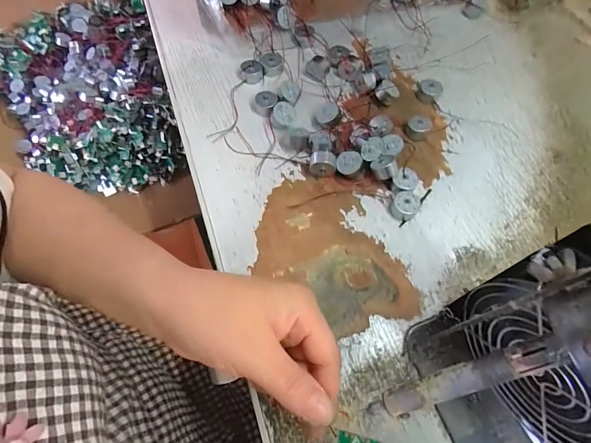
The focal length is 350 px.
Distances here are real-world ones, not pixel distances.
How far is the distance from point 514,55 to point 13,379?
1.810ft

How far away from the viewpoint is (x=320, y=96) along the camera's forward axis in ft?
1.232

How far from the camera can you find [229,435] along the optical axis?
0.414 m

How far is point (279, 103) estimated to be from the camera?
349 mm

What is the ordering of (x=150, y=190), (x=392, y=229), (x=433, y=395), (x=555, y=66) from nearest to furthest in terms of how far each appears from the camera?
(x=433, y=395), (x=392, y=229), (x=555, y=66), (x=150, y=190)

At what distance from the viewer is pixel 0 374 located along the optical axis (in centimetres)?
17.6

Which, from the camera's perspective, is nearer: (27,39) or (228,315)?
(228,315)

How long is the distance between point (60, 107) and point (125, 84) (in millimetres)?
111

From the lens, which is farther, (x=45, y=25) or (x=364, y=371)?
(x=45, y=25)

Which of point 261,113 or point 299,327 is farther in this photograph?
point 261,113

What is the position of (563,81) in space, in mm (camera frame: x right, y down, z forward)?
(313, -164, 410)

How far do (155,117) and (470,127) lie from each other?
16.20 inches

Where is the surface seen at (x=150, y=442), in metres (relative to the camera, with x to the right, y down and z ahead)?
(-0.118, 0.181, 0.288)

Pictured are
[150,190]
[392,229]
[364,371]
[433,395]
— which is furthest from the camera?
[150,190]

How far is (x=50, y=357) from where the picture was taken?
203mm

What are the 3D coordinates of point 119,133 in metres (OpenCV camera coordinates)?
(-0.248, -0.124, 0.496)

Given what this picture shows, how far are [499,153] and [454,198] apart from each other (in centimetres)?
7.7

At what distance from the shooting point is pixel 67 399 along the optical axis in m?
0.199

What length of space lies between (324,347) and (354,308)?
0.082 metres

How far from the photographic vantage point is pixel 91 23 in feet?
2.059

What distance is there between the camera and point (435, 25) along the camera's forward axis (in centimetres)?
43.1

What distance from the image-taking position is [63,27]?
0.625m

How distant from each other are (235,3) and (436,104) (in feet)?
0.868
